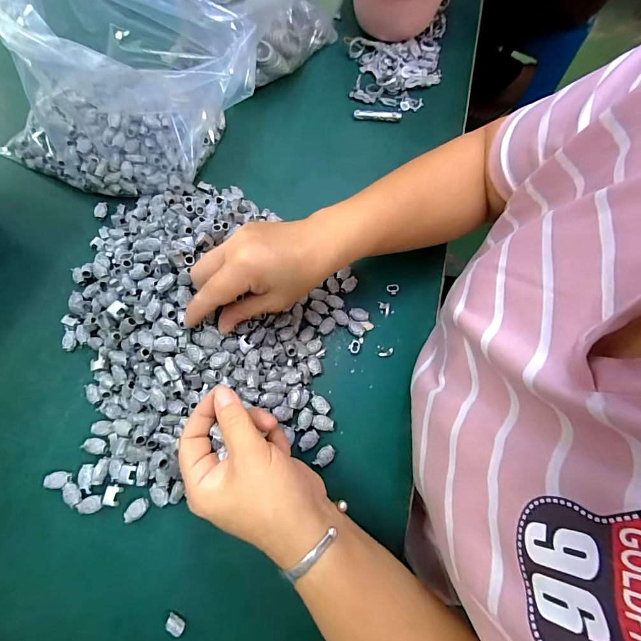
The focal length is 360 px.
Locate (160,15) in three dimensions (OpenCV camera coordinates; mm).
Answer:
(-161, -304, 330)

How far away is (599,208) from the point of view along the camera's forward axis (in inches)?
7.89

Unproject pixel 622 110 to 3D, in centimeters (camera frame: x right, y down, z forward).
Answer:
(16.0, -11.3, 19.8)

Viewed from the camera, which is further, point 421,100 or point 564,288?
point 421,100

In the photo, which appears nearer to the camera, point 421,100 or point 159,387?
point 159,387

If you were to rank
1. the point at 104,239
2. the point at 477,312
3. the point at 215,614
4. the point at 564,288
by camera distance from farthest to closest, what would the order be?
the point at 104,239
the point at 215,614
the point at 477,312
the point at 564,288

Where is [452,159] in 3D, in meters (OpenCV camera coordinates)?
(0.114, -0.142, 0.316)

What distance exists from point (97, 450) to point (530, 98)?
1475 millimetres

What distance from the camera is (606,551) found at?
151 millimetres

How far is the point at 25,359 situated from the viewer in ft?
1.11

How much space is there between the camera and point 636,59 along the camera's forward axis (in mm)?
215

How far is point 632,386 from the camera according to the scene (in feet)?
0.55

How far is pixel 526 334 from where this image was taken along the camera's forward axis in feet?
0.74

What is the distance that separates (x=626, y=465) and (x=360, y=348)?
8.74 inches

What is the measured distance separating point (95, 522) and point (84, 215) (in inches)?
12.40

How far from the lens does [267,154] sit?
449 millimetres

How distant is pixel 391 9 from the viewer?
44.9cm

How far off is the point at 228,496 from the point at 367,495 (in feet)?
0.47

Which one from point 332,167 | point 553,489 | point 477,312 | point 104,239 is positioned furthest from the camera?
point 332,167

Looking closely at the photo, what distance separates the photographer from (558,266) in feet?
0.72

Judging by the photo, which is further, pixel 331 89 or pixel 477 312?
pixel 331 89

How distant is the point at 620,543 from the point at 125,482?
12.55 inches
